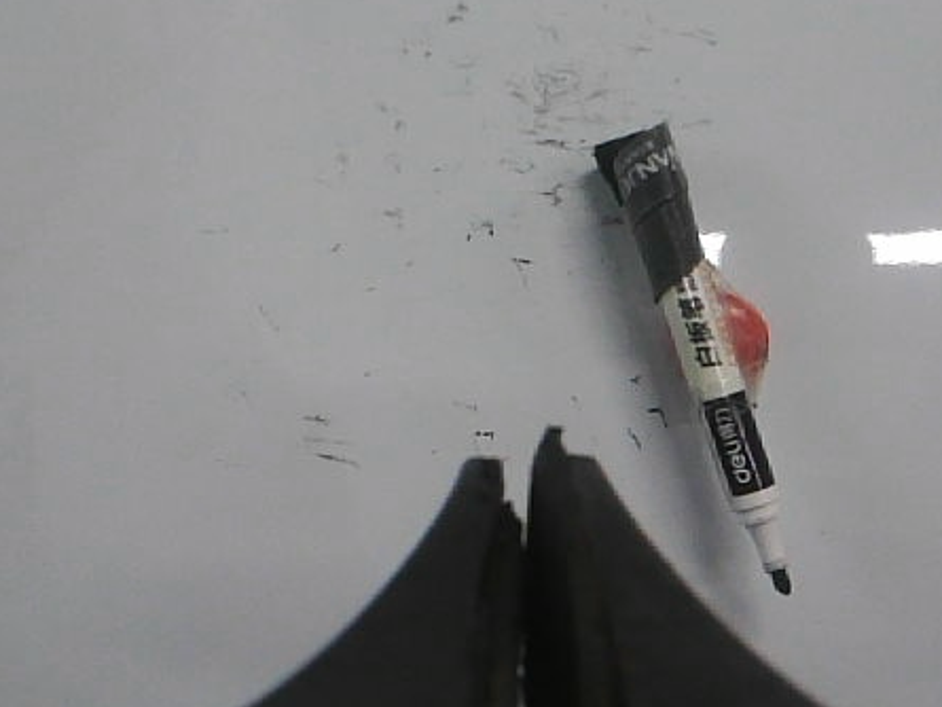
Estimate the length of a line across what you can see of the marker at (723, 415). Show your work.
Actual size ≈ 13.7 cm
Edge pixels: (630, 136), (782, 592)
Size in pixels = √((782 - 630)² + (592 - 136)²) = 481 px
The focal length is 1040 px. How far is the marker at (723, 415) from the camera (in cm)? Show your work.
Depth = focal length × actual size / size in pixels = 1040 × 13.7 / 481 = 29.6 cm
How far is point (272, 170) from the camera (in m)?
0.325
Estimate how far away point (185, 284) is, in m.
0.325
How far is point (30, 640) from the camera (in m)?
0.318
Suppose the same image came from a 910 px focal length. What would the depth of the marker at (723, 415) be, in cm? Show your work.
Depth = focal length × actual size / size in pixels = 910 × 13.7 / 481 = 25.9 cm
